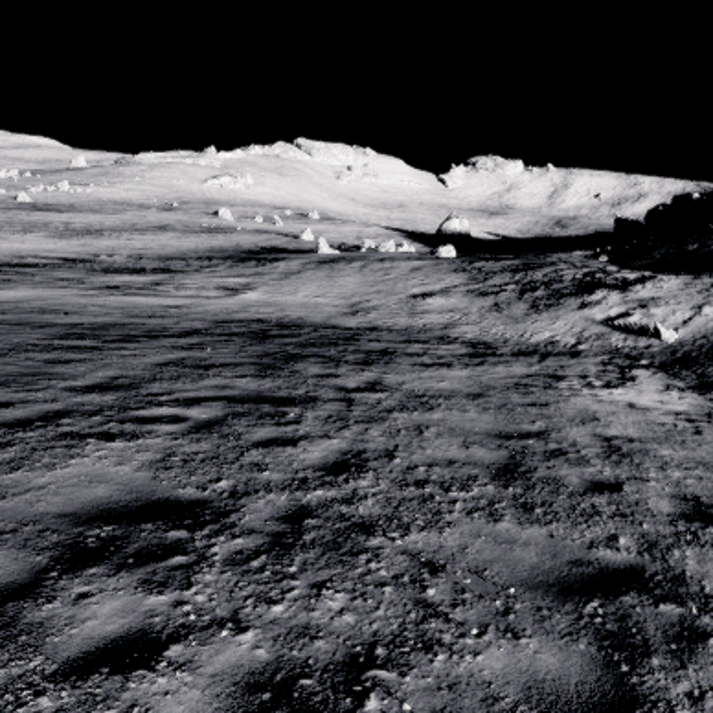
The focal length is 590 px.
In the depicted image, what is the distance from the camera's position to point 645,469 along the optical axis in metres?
8.42

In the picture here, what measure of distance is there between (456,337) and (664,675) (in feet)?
51.3

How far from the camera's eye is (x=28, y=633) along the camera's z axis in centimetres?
401

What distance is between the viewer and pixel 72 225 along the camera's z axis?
4779 centimetres

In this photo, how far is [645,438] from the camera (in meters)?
10.2

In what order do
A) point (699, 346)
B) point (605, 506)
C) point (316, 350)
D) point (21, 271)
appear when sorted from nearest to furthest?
point (605, 506)
point (316, 350)
point (699, 346)
point (21, 271)

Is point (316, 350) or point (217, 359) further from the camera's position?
point (316, 350)

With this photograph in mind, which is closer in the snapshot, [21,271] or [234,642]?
[234,642]

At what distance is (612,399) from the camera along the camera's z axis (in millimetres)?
13254

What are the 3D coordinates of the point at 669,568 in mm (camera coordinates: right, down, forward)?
(2833, 1872, 5718)

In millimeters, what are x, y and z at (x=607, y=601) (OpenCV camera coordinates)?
(2001, 1916, 5072)

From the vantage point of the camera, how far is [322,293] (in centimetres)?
2575

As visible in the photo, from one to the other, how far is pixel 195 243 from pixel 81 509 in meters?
42.5

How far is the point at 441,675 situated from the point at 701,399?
13.3 metres

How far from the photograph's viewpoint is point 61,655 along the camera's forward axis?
3.85 meters

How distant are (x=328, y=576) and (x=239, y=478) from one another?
2033 millimetres

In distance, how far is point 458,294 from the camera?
83.5ft

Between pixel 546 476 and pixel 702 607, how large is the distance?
107 inches

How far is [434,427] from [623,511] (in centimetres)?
308

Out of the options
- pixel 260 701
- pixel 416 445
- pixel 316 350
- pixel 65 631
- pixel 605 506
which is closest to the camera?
pixel 260 701

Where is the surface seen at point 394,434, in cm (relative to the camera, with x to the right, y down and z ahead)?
(54, 107, 878)

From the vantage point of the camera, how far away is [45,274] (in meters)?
25.5

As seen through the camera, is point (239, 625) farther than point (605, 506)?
No
